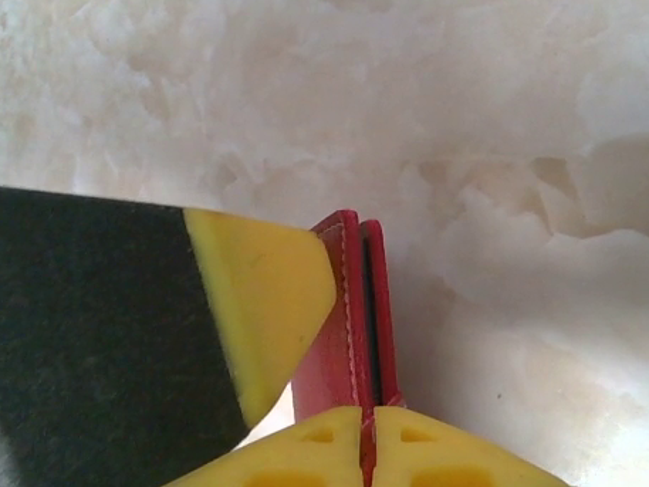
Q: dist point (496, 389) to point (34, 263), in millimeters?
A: Approximately 122 mm
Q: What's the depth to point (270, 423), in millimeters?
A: Approximately 210 mm
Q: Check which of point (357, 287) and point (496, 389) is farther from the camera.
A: Point (496, 389)
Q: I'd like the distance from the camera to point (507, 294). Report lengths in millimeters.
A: Approximately 152 mm
